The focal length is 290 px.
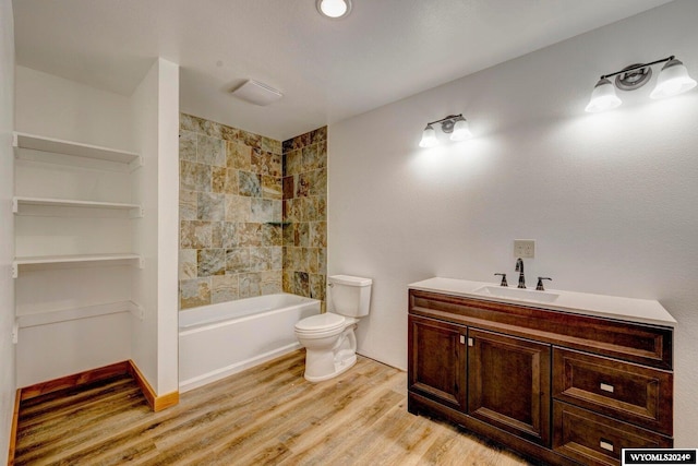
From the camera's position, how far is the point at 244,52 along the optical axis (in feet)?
6.53

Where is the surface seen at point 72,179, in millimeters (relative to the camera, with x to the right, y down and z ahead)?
(-2231, -431, 2369)

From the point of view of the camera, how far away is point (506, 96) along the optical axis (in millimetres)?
2078

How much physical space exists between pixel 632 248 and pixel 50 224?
3.94 m

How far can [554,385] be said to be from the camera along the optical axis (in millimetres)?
1493

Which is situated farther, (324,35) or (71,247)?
(71,247)

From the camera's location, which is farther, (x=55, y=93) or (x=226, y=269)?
(x=226, y=269)

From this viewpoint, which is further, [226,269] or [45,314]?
[226,269]

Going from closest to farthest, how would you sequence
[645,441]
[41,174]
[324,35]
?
[645,441]
[324,35]
[41,174]

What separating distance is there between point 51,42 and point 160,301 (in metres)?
1.82

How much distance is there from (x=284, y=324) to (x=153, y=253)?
1.40m

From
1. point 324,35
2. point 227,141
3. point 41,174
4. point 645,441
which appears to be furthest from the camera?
point 227,141

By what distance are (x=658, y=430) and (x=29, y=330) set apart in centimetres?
383

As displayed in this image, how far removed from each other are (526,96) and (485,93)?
29 centimetres

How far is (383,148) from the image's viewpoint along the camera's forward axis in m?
2.80

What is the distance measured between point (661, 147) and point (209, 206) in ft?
11.8

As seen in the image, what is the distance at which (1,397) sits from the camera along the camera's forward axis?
1270 mm

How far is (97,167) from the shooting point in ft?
8.11

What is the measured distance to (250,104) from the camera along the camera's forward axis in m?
2.74

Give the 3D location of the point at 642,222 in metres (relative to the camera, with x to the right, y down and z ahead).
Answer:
(1.61, -0.06, 1.61)

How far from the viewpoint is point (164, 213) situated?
6.86ft

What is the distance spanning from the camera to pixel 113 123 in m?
2.56

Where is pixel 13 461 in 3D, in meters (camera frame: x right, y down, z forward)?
(-1.81, 1.23, 1.59)
